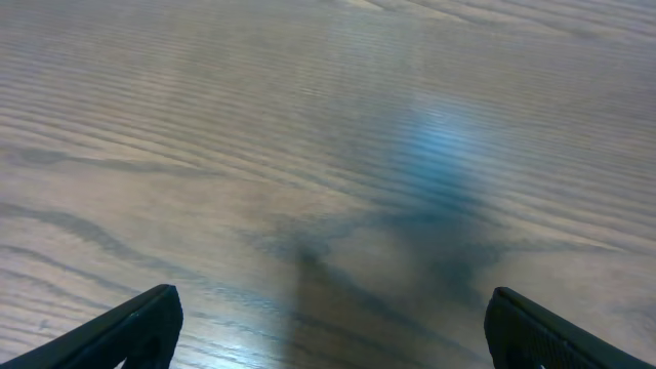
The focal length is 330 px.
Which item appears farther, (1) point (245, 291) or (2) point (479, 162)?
(2) point (479, 162)

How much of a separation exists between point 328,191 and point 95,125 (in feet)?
0.59

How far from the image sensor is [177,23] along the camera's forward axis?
0.942 ft

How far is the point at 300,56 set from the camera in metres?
0.27

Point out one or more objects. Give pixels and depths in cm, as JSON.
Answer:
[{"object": "table", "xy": [441, 144], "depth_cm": 23.2}]

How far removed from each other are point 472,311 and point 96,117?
0.945 feet

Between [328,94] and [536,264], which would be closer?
[536,264]

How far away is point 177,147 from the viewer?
23.4 centimetres

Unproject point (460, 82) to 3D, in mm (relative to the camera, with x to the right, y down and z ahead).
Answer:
(99, -79, 255)

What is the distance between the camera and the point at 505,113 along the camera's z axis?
0.24 m

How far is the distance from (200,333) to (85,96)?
203 mm

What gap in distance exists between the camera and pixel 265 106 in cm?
24.8

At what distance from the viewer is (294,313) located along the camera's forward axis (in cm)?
18.8

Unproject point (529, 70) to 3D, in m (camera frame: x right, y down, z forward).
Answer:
(0.156, -0.090, 0.259)

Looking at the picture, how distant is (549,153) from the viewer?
8.98 inches

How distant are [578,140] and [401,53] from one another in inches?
5.67

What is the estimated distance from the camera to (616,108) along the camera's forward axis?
0.796ft

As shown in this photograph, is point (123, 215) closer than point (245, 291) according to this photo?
No
